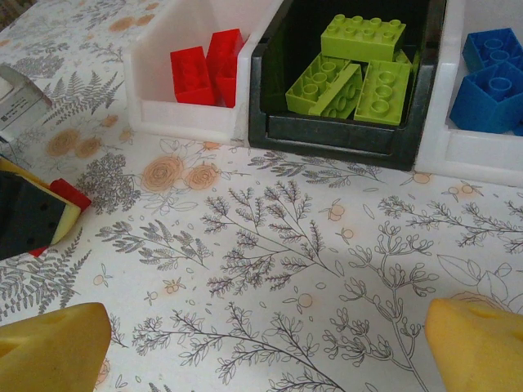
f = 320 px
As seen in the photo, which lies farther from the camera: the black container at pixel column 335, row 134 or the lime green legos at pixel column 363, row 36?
Given the black container at pixel column 335, row 134 and the lime green legos at pixel column 363, row 36, the farther one from the lens is the lime green legos.
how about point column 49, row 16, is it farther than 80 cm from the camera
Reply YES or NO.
NO
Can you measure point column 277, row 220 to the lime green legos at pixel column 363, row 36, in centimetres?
Straight-line distance, point column 277, row 220 to the lime green legos at pixel column 363, row 36: 16.7 cm.
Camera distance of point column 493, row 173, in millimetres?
The camera is separated from point column 493, row 173 by 191 mm.
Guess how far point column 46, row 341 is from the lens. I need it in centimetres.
The distance from the camera to point column 46, row 341 is 6.9 cm.
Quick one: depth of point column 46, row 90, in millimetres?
The depth of point column 46, row 90 is 421 mm.
